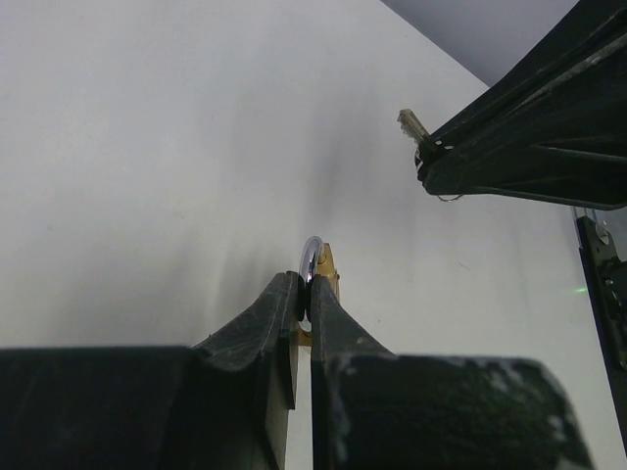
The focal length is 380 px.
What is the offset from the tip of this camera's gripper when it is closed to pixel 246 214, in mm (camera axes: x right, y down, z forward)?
(-39, -31, 84)

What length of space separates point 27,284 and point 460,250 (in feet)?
1.00

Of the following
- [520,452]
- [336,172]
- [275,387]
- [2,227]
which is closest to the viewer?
[520,452]

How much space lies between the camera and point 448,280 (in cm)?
31.1

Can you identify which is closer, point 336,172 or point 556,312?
point 336,172

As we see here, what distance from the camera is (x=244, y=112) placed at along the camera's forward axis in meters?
0.27

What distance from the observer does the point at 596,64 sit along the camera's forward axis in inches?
4.69

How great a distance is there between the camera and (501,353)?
312 mm

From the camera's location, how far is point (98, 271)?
0.18 meters

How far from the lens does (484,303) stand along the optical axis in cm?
32.6

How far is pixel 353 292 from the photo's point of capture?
0.836 feet

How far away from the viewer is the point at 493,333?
0.32 metres

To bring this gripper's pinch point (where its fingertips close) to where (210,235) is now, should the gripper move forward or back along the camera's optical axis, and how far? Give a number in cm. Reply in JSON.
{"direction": "forward", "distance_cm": 6.7}

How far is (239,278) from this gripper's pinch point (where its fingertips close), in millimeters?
77

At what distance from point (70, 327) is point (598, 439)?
42.2 centimetres

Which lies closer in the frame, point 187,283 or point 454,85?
point 187,283

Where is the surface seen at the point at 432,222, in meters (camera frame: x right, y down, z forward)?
(0.099, -0.014, 0.330)

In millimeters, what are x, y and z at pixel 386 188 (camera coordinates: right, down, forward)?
(56, -41, 314)

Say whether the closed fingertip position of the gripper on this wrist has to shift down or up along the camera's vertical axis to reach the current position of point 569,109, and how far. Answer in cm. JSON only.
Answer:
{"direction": "up", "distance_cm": 5.7}

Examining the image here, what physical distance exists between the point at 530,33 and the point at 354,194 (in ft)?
1.32

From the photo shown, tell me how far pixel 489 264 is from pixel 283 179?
0.696 feet

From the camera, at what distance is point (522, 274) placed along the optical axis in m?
0.38

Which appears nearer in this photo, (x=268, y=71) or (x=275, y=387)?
(x=275, y=387)

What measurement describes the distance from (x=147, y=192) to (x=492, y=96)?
172 mm

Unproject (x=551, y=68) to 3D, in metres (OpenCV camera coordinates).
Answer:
(0.078, -0.057, 0.126)

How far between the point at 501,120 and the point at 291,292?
0.09 m

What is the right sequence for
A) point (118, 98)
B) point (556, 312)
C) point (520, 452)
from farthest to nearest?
point (556, 312) → point (118, 98) → point (520, 452)
